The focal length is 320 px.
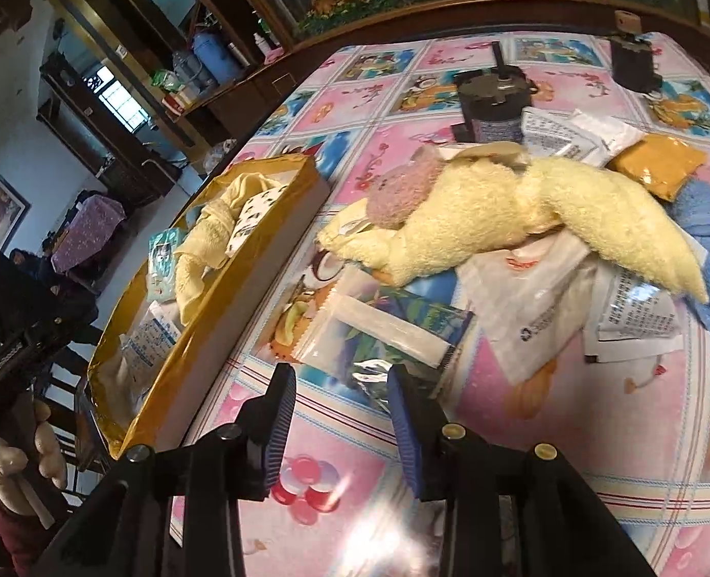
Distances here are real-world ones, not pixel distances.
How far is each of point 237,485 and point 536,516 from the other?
71 millimetres

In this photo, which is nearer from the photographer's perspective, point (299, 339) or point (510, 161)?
point (510, 161)

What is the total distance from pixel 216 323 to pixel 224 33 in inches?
69.54

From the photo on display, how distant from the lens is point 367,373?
16.2 cm

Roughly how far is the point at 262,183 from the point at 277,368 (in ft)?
0.799

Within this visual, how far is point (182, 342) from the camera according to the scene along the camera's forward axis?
18.3 centimetres

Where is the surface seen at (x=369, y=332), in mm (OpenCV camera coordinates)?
(8, 24, 170)

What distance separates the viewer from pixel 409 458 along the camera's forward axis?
0.078 meters

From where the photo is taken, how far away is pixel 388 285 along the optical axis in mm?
185

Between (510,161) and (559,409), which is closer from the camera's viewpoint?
(559,409)

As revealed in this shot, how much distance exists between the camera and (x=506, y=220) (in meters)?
0.143

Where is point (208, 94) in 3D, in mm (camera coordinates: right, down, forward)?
(-828, -1122, 1415)

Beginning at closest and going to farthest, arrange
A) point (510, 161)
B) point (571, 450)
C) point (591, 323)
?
point (571, 450) < point (591, 323) < point (510, 161)

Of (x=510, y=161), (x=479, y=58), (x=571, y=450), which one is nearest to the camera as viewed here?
(x=571, y=450)

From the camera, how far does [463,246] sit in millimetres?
157

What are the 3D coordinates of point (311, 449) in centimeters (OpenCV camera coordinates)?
(-2.4, 9.1, 16.0)

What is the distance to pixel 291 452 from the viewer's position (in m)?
0.163

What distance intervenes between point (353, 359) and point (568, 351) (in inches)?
4.51

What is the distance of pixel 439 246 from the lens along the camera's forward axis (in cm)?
16.2

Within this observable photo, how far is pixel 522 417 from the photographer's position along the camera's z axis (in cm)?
12.5

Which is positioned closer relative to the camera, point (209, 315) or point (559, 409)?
point (559, 409)

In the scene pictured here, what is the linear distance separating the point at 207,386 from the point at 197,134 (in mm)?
2172

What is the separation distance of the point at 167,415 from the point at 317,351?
0.121 m
